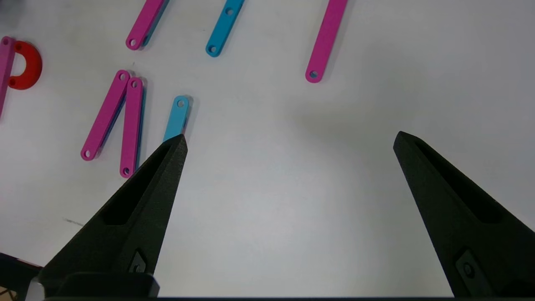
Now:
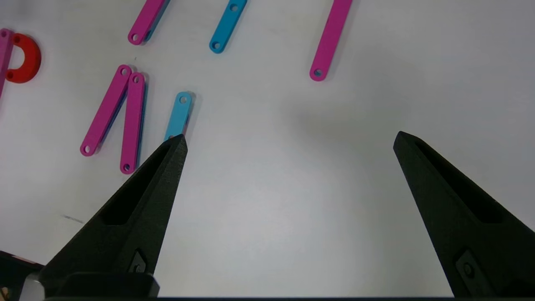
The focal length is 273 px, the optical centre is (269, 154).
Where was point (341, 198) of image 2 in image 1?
[338, 200]
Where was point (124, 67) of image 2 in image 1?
[123, 73]
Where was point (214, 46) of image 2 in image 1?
[210, 49]
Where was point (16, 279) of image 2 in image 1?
[21, 282]
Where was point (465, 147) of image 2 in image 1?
[463, 147]
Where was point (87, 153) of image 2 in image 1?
[87, 157]
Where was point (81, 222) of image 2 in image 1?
[82, 225]
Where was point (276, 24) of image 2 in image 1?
[272, 27]
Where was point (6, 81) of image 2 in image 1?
[8, 88]
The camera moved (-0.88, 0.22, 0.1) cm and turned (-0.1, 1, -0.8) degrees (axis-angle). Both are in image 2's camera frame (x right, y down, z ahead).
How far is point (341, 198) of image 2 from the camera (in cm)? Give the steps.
Same point in image 1: (338, 200)
Lens distortion: small
Corrected for the turn = (338, 200) rotated by (0.1, -1, 0.8) degrees = (332, 200)
Parallax in x = 332 - 341 = -9 px, too small to triangulate
Estimated depth ≈ 31.2 cm
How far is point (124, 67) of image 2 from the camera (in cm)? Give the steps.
Same point in image 1: (123, 73)
Lens distortion: small
Corrected for the turn = (123, 73) rotated by (0.1, -1, 0.8) degrees = (118, 70)
Parallax in x = 118 - 124 = -6 px, too small to triangulate
Estimated depth ≈ 34.5 cm
